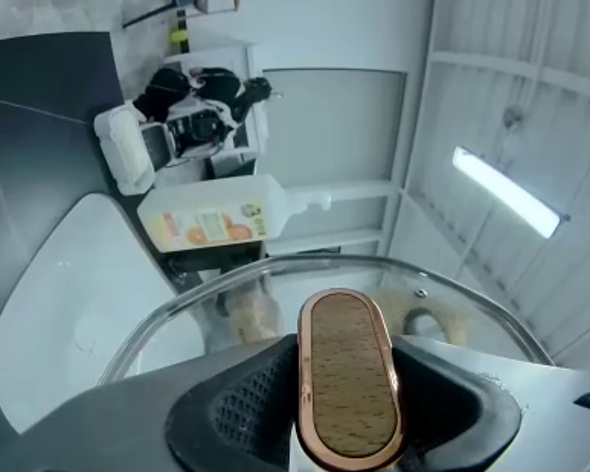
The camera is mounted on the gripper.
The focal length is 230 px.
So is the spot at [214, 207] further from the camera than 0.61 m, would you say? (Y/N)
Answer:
N
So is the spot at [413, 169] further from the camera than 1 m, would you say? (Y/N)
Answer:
Y
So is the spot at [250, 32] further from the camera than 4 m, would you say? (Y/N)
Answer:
N
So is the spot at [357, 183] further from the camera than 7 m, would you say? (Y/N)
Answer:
N
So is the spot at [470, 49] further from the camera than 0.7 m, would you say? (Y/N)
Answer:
Y
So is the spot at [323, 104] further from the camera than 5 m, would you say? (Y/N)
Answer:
N
